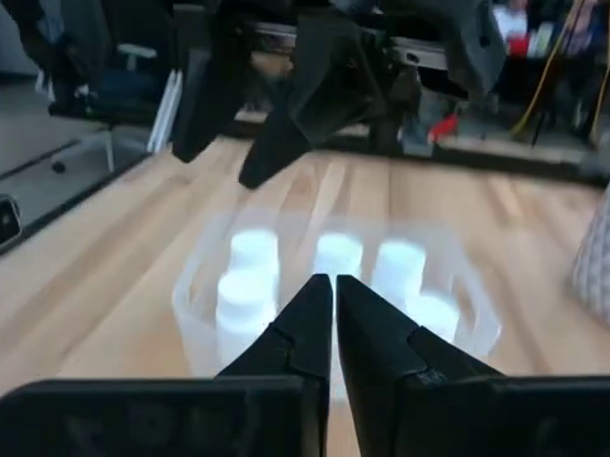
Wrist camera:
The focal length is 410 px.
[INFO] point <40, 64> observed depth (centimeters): 76.9
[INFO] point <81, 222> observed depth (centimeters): 45.9
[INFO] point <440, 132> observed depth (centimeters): 74.8
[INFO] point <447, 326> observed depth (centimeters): 25.1
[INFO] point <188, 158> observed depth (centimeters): 21.4
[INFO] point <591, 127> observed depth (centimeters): 400.5
